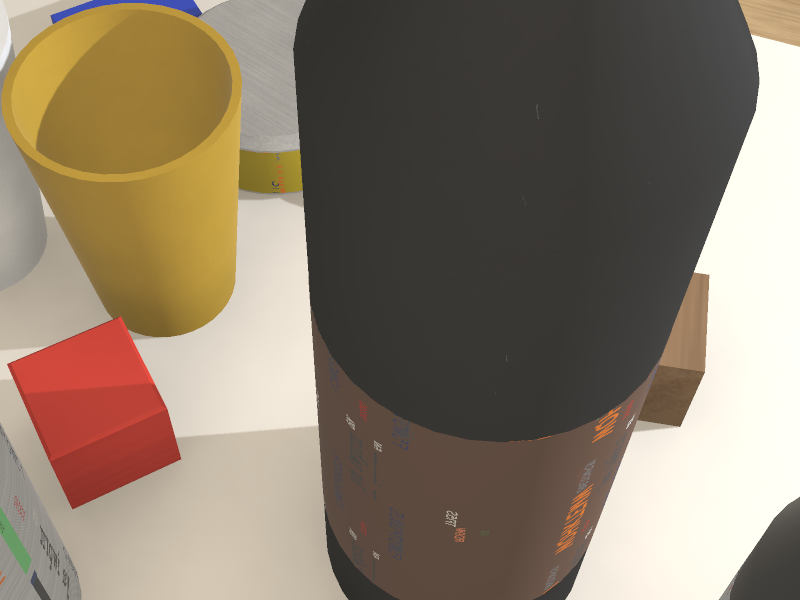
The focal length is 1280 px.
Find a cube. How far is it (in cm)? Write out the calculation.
Position in the image: (96, 411)
Edge pixels: (64, 340), (130, 482)
Span in the image = sqrt((130 - 64)**2 + (482 - 340)**2) = 157 px
Real span ~ 5.4 cm
Depth = focal length * real span / span in the image = 1280 * 5.4 / 157 = 44.0 cm
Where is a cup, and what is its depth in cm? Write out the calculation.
Position in the image: (132, 120)
Edge pixels: (78, 12), (231, 294)
Span in the image = sqrt((231 - 78)**2 + (294 - 12)**2) = 321 px
Real span ~ 11.8 cm
Depth = focal length * real span / span in the image = 1280 * 11.8 / 321 = 47.1 cm
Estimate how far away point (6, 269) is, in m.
0.477
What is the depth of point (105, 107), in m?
0.447
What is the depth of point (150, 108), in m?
0.453
